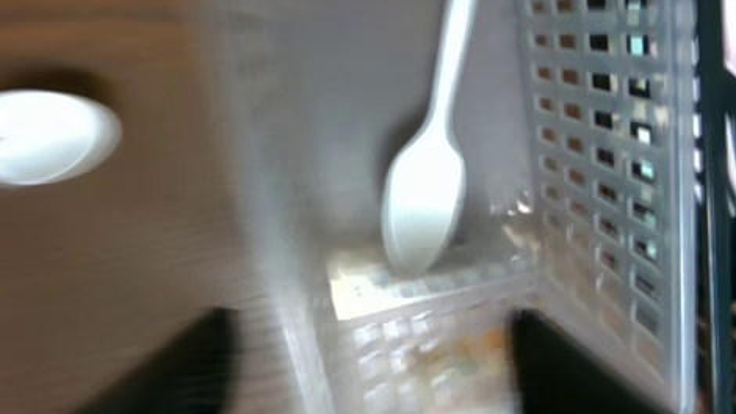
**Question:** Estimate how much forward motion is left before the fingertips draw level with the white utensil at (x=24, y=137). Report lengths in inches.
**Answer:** About 4.4 in, forward only.

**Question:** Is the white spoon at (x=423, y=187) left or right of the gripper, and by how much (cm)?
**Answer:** My estimate is 2.7 cm to the right.

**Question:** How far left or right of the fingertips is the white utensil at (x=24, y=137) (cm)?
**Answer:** Should be 13.6 cm to the left.

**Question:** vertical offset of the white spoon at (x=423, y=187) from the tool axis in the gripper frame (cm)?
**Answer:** Move the gripper 4.5 cm down.

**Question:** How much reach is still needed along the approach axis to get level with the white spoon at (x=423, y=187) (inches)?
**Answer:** Close to 5.3 in.

